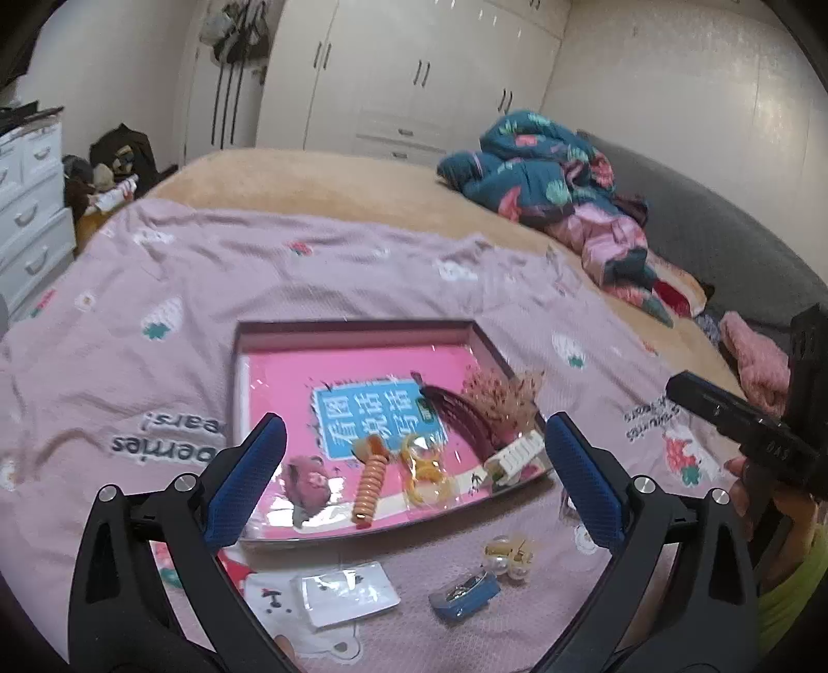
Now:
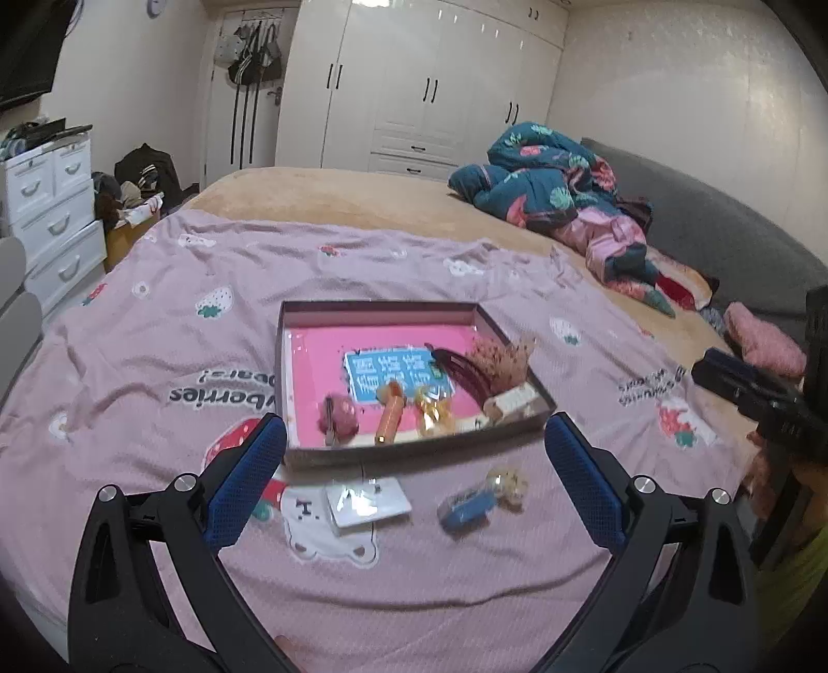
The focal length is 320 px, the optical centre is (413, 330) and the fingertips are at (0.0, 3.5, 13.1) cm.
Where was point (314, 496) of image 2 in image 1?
[283, 586]
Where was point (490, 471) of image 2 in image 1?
[489, 544]
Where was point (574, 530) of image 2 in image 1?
[579, 598]
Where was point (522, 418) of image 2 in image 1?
[529, 478]
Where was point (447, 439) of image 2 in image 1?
[440, 510]
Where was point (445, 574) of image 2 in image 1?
[438, 663]
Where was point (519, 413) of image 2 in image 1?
[525, 471]
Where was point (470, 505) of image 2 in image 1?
[470, 597]
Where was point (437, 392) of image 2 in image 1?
[426, 443]
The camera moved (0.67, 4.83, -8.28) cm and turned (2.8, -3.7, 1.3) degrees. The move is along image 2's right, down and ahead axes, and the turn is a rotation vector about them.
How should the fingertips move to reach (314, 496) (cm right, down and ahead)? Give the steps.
Same point in image 1: (283, 586)
Lens distortion: too large to triangulate
Depth by eye ≈ 23.8 cm
Right of the camera ≈ -8.5 cm
Down from the camera ≈ 14.3 cm
From the fingertips = (right, down, depth) − fingertips = (-8.5, 14.3, 23.8) − (0.0, 3.5, 13.1) = (-8.5, 10.8, 10.7) cm
Would closing now pinch that exact spot? no
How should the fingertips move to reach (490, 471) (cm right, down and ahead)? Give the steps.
Same point in image 1: (489, 544)
Lens distortion: too large to triangulate
Depth by eye ≈ 28.4 cm
Right of the camera ≈ 7.5 cm
Down from the camera ≈ 13.8 cm
From the fingertips = (right, down, depth) − fingertips = (7.5, 13.8, 28.4) − (0.0, 3.5, 13.1) = (7.5, 10.3, 15.3) cm
Would closing now pinch that exact spot? no
